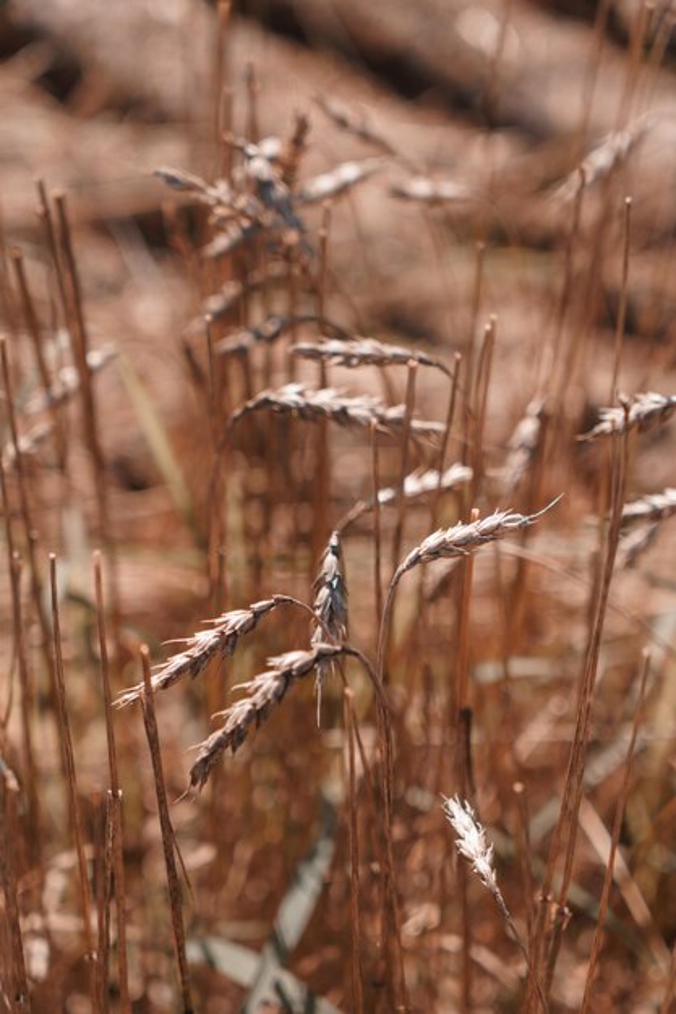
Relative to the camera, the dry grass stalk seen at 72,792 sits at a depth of 80cm.
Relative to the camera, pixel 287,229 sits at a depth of 100cm.
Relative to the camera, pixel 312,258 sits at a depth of 104cm.
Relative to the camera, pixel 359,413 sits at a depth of 91cm.
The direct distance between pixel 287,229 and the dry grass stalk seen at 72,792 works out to 33cm.
